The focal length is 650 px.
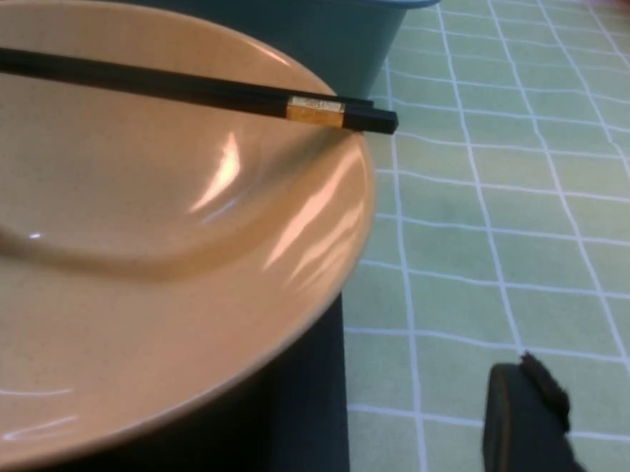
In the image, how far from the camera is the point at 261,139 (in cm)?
26.1

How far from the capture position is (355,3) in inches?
12.75

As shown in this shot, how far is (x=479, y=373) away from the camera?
27.1 cm

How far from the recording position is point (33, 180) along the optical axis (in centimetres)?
27.8

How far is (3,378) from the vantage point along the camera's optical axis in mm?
234

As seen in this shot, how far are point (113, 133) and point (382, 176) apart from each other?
15.2cm

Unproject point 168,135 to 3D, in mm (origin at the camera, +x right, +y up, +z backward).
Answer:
(-61, 42, -278)

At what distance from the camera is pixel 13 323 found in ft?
0.827

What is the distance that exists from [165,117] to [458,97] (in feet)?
0.773

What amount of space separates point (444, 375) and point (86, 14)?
209 mm

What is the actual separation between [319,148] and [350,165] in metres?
0.025

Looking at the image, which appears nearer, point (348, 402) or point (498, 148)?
point (348, 402)

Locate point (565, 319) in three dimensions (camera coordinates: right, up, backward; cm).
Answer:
(11.7, -3.9, -29.8)

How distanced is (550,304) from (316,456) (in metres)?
0.149

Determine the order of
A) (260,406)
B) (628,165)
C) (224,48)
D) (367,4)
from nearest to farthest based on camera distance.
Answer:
(260,406) → (224,48) → (367,4) → (628,165)

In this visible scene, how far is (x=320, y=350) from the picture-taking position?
0.247m

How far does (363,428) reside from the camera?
0.248m

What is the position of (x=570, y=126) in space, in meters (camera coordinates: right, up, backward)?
(0.171, 0.073, -0.428)

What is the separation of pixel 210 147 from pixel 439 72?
249mm

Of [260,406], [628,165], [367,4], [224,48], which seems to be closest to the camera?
[260,406]

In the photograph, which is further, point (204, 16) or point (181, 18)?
point (204, 16)

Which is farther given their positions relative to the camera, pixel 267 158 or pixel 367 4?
pixel 367 4

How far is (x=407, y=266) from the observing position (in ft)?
1.036
